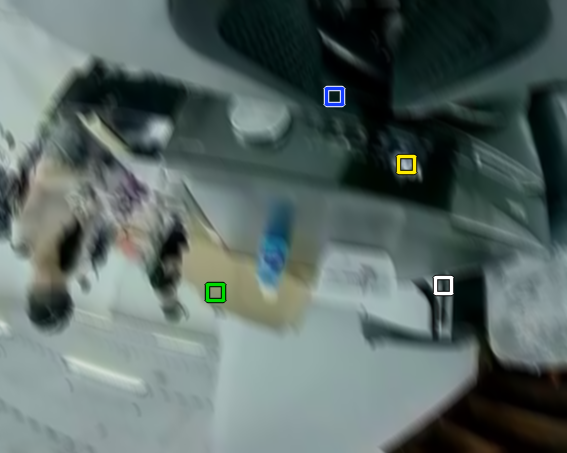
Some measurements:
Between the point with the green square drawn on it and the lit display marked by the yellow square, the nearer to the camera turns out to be the lit display marked by the yellow square.
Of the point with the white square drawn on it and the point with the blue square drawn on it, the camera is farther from the point with the white square drawn on it.
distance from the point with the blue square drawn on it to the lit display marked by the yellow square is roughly 5 inches
